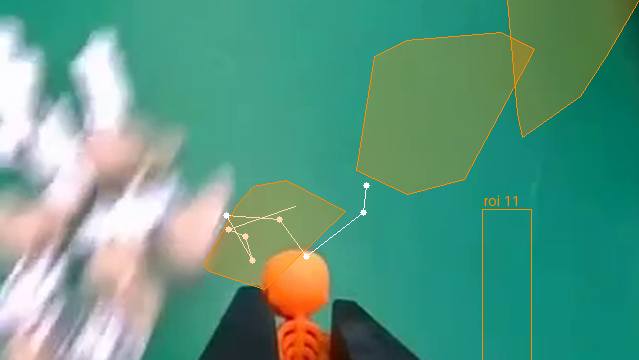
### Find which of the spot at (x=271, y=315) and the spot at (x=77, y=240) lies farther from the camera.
The spot at (x=77, y=240) is the farther one.

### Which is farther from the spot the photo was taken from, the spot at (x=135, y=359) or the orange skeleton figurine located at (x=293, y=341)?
The spot at (x=135, y=359) is further away.

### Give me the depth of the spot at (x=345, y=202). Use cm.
22.5 centimetres from the camera.

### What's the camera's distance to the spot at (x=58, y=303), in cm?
Depth: 18.8 centimetres.

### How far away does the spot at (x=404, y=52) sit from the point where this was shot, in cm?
Approximately 25.7 centimetres.

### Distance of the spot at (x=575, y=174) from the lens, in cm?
Looks like 25.4 centimetres.

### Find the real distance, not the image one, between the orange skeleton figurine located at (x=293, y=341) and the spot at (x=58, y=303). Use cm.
Somewhere around 12.3 centimetres.

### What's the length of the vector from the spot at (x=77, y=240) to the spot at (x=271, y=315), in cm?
Estimated: 12.4 centimetres.

